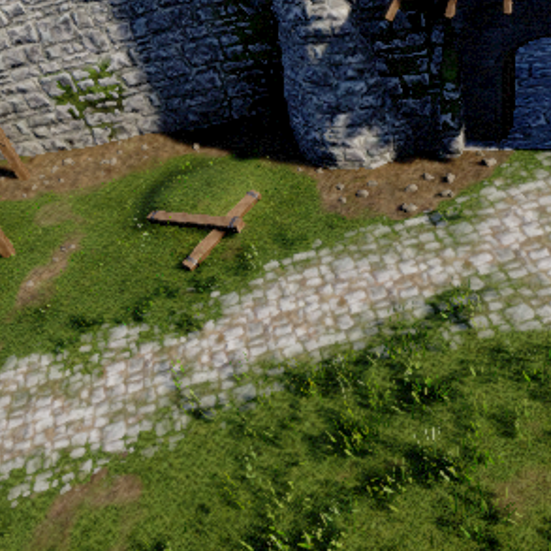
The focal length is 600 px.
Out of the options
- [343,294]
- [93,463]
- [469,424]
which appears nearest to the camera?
[469,424]

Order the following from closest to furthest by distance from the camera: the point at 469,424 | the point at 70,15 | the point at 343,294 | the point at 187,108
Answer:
the point at 469,424
the point at 343,294
the point at 70,15
the point at 187,108

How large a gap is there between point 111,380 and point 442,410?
696cm

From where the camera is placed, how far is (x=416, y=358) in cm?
1166

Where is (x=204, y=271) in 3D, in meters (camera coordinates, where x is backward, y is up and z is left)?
(-15.04, 0.09, 1.83)

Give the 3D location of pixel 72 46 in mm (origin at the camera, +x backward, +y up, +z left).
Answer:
(-18094, 7040, 6273)

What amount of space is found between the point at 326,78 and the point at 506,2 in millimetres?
4625

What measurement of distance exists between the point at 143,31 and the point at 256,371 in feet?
36.7

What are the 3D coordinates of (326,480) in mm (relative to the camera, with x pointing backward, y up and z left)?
(-10308, -3477, -834)

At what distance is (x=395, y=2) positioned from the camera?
12.8 metres

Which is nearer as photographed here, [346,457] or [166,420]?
[346,457]

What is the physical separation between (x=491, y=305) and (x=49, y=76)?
15.0m

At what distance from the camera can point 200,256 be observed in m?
15.2

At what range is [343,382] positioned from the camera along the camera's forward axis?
11.6 metres

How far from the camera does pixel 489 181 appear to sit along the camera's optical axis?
14.8 m

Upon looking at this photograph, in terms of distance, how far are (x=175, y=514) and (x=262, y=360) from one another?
348 centimetres

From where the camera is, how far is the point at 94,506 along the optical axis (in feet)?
36.0

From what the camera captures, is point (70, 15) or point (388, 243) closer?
point (388, 243)

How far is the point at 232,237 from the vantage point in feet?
51.2

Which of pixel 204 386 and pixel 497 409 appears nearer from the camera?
pixel 497 409

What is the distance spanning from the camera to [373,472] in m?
10.2

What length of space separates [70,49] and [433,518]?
1635 cm

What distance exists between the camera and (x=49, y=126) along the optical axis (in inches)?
794
